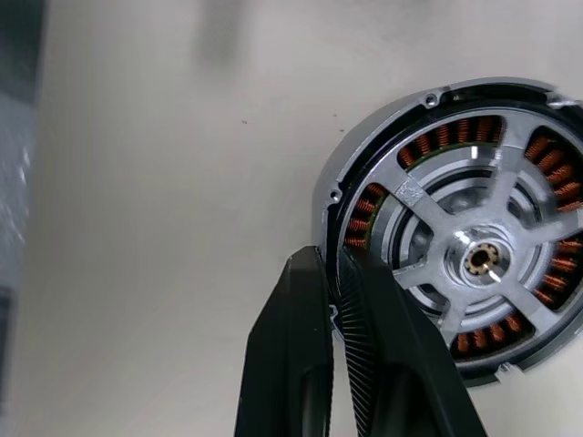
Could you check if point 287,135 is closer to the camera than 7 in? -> Yes
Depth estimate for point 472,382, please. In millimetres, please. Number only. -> 117
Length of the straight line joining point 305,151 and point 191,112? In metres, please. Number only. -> 0.042
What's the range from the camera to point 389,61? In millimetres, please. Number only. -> 126
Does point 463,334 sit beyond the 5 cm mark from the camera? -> Yes
